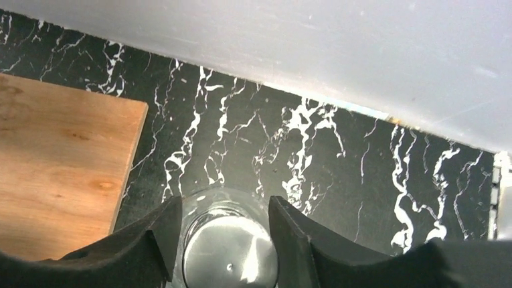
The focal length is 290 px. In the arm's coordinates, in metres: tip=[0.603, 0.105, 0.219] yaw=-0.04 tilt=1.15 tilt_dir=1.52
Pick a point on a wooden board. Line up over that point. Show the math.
Wooden board: at (31, 154)
Where the gripper would land: (220, 226)
Gap right in the image ≈ -0.217 m
Gap up in the image ≈ 0.081 m
Image right, in the arm's axes = (cos(yaw), sin(yaw)) = (cos(-0.04), sin(-0.04)) = (0.999, -0.040)
Image up, in the arm's axes = (-sin(yaw), cos(yaw)) = (0.040, 0.999)
Move = gap right × image right + gap up × image up = -0.217 × (0.999, -0.040) + 0.081 × (0.040, 0.999) = (-0.214, 0.090) m
Target = tip + move = (0.603, 0.105) + (-0.214, 0.090) = (0.389, 0.195) m
Length of the move = √((-0.214)² + 0.090²) = 0.232 m
Lined up before moving (within 0.02 m)? 0.232 ≥ 0.02, so no
